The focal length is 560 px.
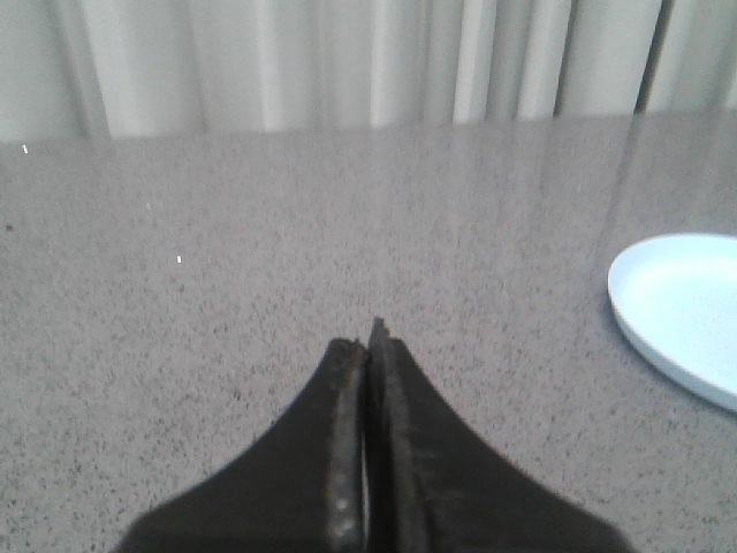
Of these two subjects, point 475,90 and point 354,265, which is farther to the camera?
point 475,90

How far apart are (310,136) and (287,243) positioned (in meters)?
0.252

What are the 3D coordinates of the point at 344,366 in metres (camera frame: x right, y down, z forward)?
(-0.005, 0.022, 0.105)

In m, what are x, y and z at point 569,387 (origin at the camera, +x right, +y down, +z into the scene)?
(0.118, 0.081, 0.335)

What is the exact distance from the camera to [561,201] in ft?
1.785

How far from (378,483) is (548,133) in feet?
2.192

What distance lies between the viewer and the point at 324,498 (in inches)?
2.50

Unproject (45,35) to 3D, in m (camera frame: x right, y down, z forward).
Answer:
(-0.359, -0.239, 0.631)

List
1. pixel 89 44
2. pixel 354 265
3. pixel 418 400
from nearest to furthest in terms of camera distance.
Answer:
pixel 418 400
pixel 354 265
pixel 89 44

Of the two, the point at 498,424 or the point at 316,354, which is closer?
the point at 498,424

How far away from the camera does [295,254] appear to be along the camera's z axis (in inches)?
18.10

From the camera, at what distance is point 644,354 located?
1.149 ft

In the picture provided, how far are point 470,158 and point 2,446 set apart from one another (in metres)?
0.497

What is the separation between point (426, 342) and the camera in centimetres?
36.7

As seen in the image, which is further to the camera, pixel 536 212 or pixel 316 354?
pixel 536 212

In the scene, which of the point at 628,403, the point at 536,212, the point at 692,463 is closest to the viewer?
the point at 692,463

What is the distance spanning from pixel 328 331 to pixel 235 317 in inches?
2.63

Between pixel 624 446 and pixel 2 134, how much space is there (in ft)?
2.312

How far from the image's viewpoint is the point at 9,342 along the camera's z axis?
0.368 m

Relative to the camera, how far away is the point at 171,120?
0.688m

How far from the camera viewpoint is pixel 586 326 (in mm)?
382

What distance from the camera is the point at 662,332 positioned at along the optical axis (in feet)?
1.232

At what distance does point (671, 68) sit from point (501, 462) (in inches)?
31.74
